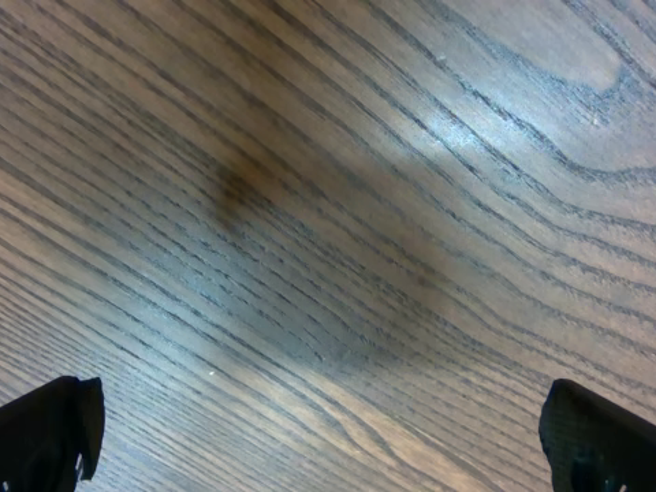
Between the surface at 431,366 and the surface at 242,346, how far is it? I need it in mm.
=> 63 mm
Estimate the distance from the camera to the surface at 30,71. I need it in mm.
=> 118 mm
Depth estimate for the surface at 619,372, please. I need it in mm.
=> 148 mm
